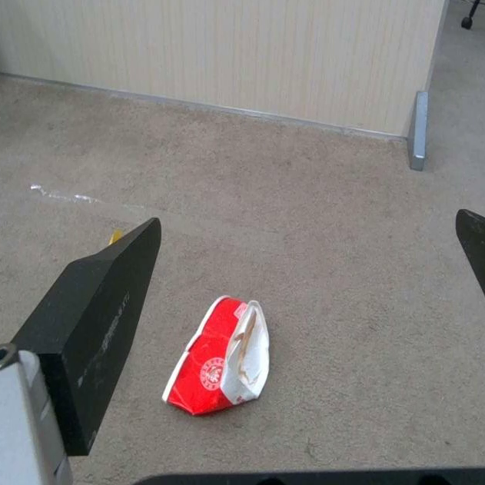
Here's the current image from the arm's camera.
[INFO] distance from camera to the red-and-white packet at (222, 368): 49.1 centimeters
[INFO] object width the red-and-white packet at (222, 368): 11.1 centimeters
